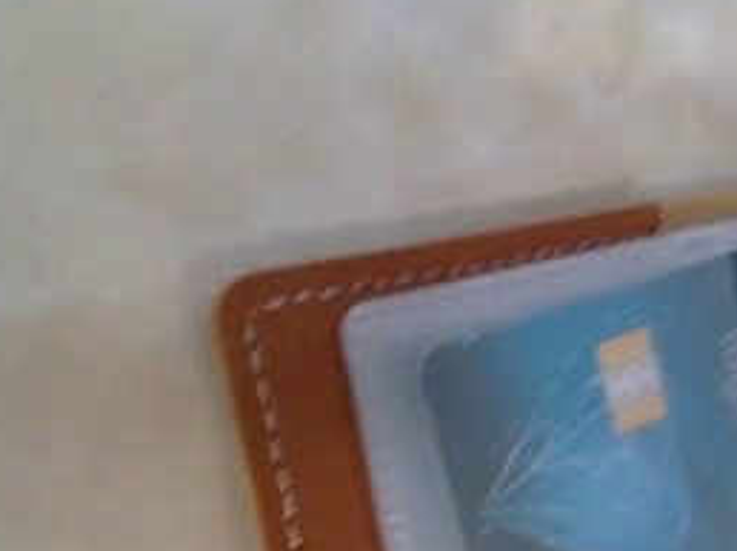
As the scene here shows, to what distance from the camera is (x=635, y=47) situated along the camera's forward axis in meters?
0.145

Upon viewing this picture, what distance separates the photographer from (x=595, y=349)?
126 mm

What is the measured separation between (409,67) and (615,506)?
55mm

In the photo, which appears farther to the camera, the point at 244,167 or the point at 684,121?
the point at 684,121

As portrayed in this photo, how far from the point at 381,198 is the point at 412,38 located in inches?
0.73

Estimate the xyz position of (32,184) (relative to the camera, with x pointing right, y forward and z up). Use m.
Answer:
(-0.031, 0.110, 0.008)

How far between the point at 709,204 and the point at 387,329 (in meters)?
0.055

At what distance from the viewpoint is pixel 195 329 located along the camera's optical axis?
11.5 centimetres

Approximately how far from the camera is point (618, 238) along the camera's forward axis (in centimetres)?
13.6

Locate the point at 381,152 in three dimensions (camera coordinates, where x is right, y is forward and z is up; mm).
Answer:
(2, 127, 13)

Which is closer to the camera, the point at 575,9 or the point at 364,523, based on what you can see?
the point at 364,523

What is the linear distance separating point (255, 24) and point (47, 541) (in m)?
0.056

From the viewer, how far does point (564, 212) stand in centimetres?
13.7

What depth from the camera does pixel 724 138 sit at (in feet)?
0.493

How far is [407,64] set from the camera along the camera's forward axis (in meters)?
0.129

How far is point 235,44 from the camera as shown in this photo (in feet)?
0.395

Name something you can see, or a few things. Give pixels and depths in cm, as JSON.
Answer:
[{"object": "card holder", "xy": [287, 538], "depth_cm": 11.2}]
